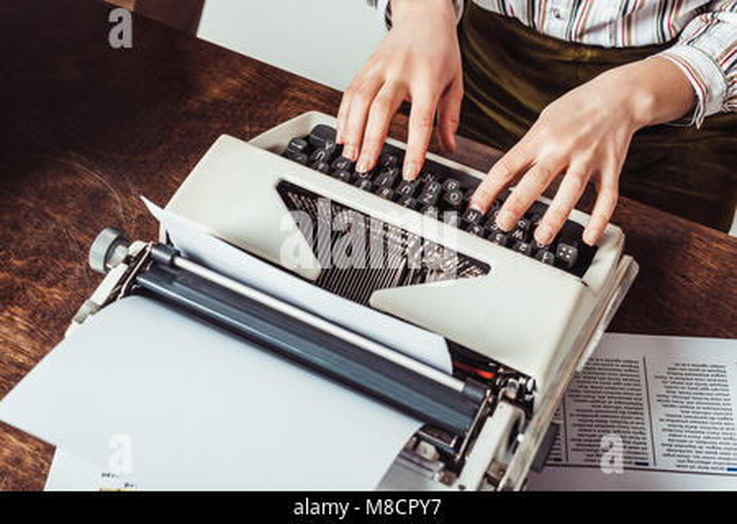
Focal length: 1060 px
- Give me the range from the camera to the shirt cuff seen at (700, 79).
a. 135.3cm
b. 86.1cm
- b
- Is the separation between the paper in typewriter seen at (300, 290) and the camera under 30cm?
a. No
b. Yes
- a
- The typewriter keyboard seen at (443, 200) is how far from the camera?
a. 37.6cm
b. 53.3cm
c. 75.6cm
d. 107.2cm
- c
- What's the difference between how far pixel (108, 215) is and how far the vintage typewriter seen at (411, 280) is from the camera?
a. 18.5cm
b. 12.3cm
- b
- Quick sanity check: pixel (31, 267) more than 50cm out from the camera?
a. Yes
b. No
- a
